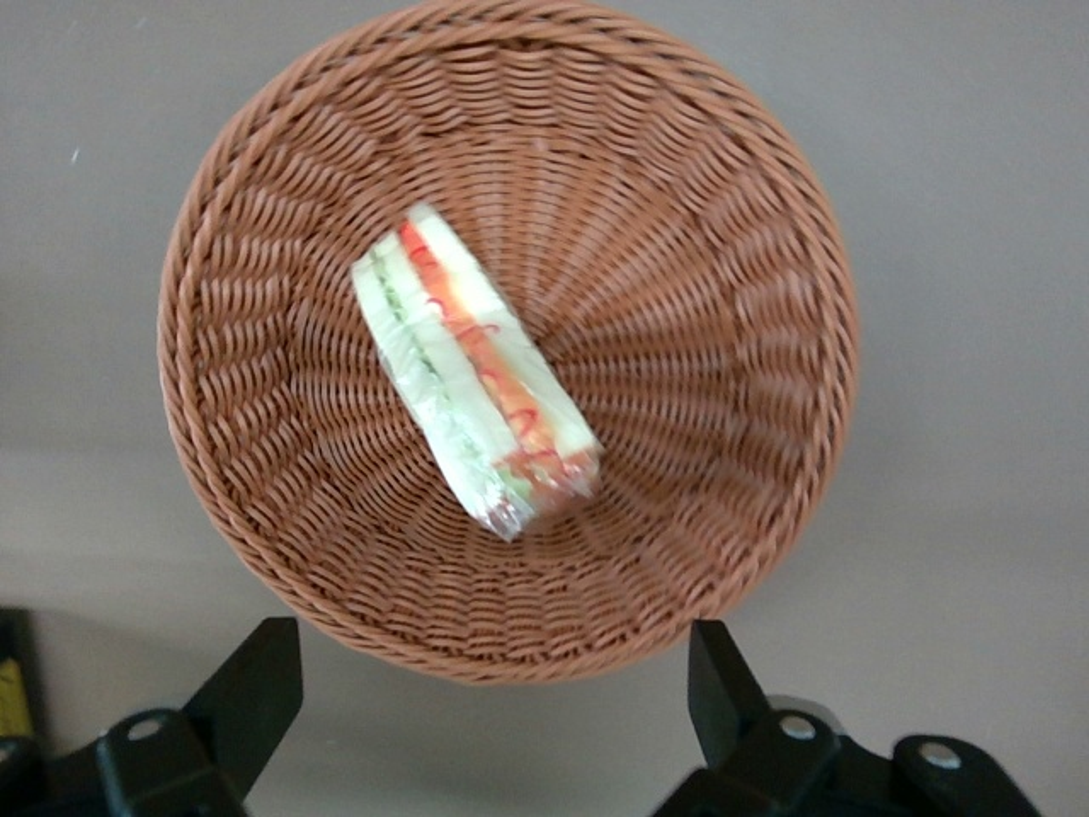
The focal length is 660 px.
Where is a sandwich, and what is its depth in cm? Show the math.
Position in the image: (472, 375)
Edges: (411, 411), (526, 335)
Apparent span = sqrt((526 - 411)^2 + (411 - 335)^2) = 138 px
Real span ≈ 4.9 cm
Depth = focal length * real span / apparent span = 660 * 4.9 / 138 = 23.4 cm
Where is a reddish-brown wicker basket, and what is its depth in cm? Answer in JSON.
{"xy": [717, 257], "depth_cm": 30.2}
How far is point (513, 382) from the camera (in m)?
0.223
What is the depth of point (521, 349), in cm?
23.4
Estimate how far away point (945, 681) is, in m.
0.371
